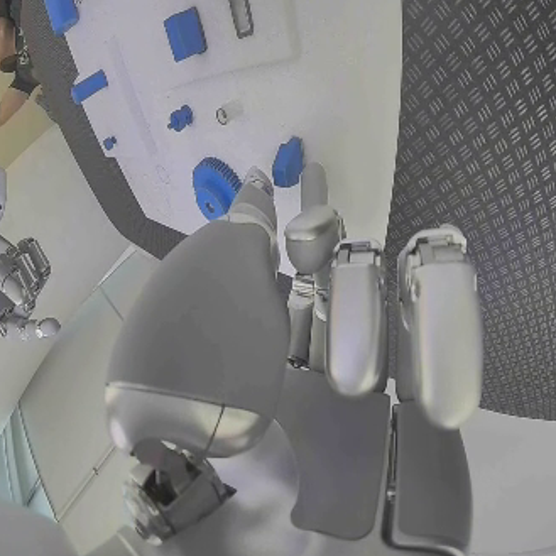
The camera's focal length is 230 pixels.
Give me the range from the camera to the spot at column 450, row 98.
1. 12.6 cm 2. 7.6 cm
2
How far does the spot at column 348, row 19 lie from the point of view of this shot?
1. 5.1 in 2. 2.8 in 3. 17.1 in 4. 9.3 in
2
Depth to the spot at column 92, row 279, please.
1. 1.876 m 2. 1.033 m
2
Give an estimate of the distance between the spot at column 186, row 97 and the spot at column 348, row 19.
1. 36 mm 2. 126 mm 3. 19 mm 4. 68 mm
2
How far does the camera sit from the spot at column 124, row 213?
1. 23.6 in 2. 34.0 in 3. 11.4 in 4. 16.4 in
4
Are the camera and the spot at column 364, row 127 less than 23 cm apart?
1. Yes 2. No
1
